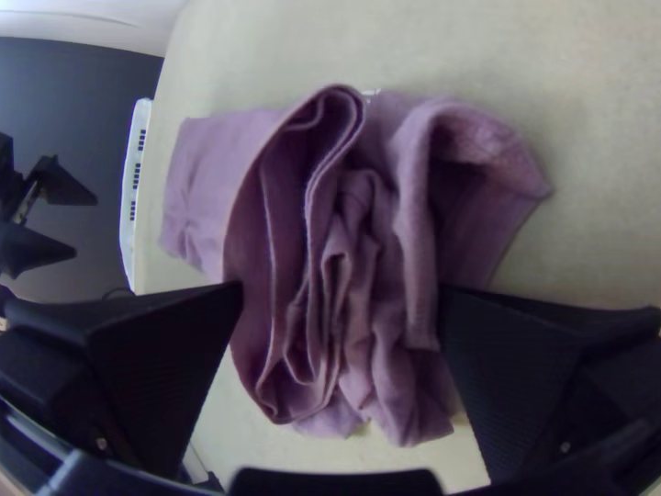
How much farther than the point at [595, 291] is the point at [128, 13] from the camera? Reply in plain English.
The difference in camera distance, the point at [128, 13] minus the point at [595, 291], is 0.506 m.

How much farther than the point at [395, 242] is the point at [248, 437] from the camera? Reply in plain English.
The difference in camera distance, the point at [248, 437] minus the point at [395, 242], is 0.163 m.

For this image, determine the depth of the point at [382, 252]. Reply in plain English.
Seen from the camera, the point at [382, 252] lies at a depth of 0.099 m.

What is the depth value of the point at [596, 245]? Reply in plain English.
The camera depth at the point at [596, 245] is 0.073 m.

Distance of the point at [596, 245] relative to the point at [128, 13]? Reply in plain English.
From the point at [128, 13] to the point at [596, 245] it is 1.073 m.

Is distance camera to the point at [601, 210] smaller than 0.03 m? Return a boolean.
False

